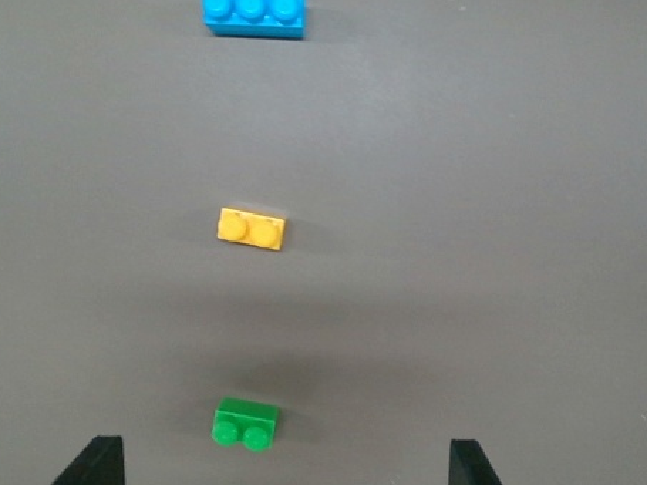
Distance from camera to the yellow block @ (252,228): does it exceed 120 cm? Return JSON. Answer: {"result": false}
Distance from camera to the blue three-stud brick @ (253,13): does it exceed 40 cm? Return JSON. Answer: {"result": true}
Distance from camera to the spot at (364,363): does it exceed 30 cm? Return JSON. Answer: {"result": true}
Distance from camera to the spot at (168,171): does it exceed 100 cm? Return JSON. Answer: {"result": false}
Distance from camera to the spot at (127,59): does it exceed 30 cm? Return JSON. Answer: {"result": true}
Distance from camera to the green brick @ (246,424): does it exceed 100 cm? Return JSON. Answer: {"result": false}
